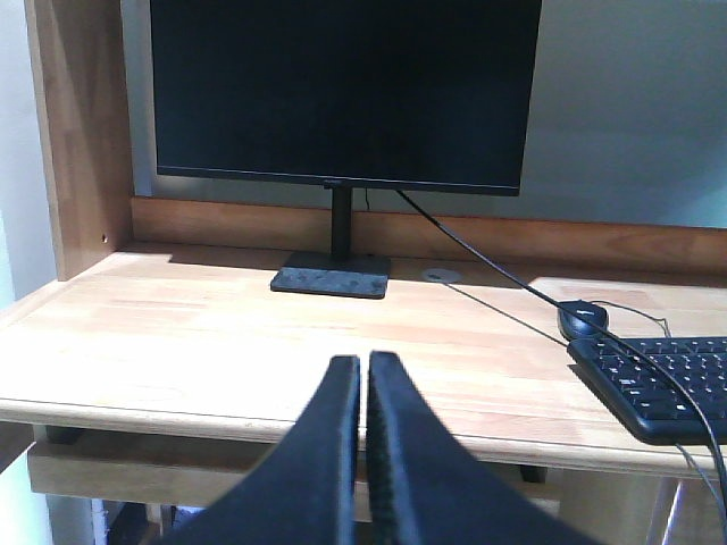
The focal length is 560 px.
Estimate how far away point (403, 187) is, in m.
0.84
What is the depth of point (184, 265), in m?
0.91
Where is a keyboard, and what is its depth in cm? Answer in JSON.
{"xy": [667, 390], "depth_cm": 55.7}
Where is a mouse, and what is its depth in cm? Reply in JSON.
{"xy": [582, 319], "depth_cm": 68.0}
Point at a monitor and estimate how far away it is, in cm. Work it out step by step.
Location: (342, 92)
Edges: (157, 149), (523, 149)
Size in the image = 523 - 157 = 366 px
Physical size ≈ 53.1 cm
Distance = focal length * physical size / size in the image = 560 * 53.1 / 366 = 81.2 cm
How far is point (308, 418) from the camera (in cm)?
8.9
